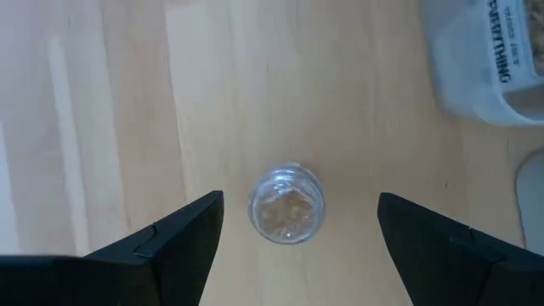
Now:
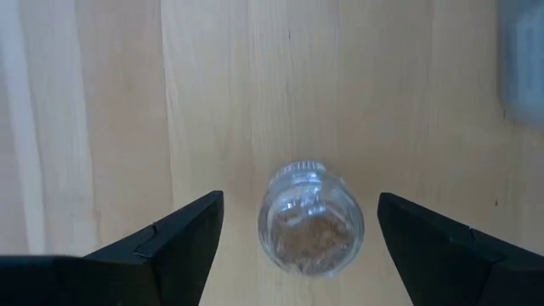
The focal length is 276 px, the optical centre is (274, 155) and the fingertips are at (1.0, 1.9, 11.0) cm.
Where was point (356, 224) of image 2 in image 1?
[317, 201]
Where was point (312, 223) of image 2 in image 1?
[284, 201]
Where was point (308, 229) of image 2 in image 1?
[281, 206]
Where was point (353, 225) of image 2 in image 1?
[314, 201]
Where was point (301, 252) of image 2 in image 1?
[278, 223]
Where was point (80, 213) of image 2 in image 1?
[114, 218]
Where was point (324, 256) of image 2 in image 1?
[295, 224]
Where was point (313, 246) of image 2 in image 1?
[286, 217]
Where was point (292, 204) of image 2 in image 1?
[269, 188]
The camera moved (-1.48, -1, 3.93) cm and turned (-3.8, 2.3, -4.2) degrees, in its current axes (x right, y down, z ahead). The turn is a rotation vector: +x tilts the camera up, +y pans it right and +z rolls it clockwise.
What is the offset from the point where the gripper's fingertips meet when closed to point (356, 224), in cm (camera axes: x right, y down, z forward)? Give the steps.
Same point in image 1: (317, 201)
Lens distortion: small
Without the rotation = (317, 201) rotated by (3.8, -2.3, 4.2) degrees = (303, 185)
Disparity in x = 303 - 356 = -53 px
Pixels from centre = 303 - 274 = 29 px
Depth = (focal length * move right - pixels from centre * move ahead) / disparity = (276 * (-1.48) - 29 * 3.93) / (-53) = (-408.48 - 113.97) / (-53) = -522.45 / (-53) = 9.9 cm
Right of the camera = (x - centre x) * depth / focal length = (356 - 274) * 9.9 / 276 = 2.9 cm
Down from the camera = (y - centre y) * depth / focal length = (224 - 155) * 9.9 / 276 = 2.5 cm
Offset = (right, down, depth) - fingertips = (2.9, 2.5, 9.9) - (1.0, 1.9, 11.0) = (1.9, 0.6, -1.1) cm
Between the fingers? yes
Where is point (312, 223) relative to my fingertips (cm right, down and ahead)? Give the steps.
Same point in image 1: (284, 201)
Lens distortion: small
Without the rotation = (284, 201) rotated by (3.8, -2.3, 4.2) degrees = (270, 183)
Disparity in x = 270 - 312 = -42 px
Pixels from centre = 270 - 274 = -4 px
Depth = (focal length * move right - pixels from centre * move ahead) / disparity = (276 * (-1.48) - (-4) * 3.93) / (-42) = (-408.48 - (-15.72)) / (-42) = -392.76 / (-42) = 9.4 cm
Right of the camera = (x - centre x) * depth / focal length = (312 - 274) * 9.4 / 276 = 1.3 cm
Down from the camera = (y - centre y) * depth / focal length = (223 - 155) * 9.4 / 276 = 2.3 cm
Offset = (right, down, depth) - fingertips = (1.3, 2.3, 9.4) - (1.0, 1.9, 11.0) = (0.3, 0.4, -1.6) cm
Between the fingers? yes
